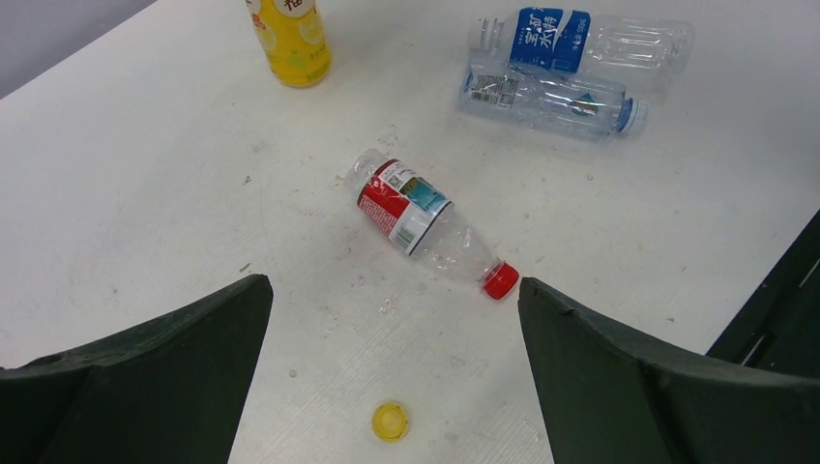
Operator: To get the plain bluish bottle @ (579, 105) out of the picture by the shortest sideways route, do I slide it right or left?
1. left 2. right
Robot: 2. right
Operator: If the photo is flipped horizontally, on which side of the yellow-orange juice bottle @ (308, 52) would the white barcode label @ (493, 89) appear: left or right?
1. left 2. right
Robot: 1. left
Operator: If you scatter-plot the objects' pixel coordinates on matplotlib's default y-up axes without inverting them, which of the plain bluish bottle @ (579, 105) or the red cap @ (502, 279) is plotted higher?
1. the red cap 2. the plain bluish bottle
Robot: 1. the red cap
Operator: Counting objects from the left edge of the photo, would the plain bluish bottle @ (579, 105) be counted before the yellow cap @ (388, 416)?
1. no 2. yes
Robot: 1. no
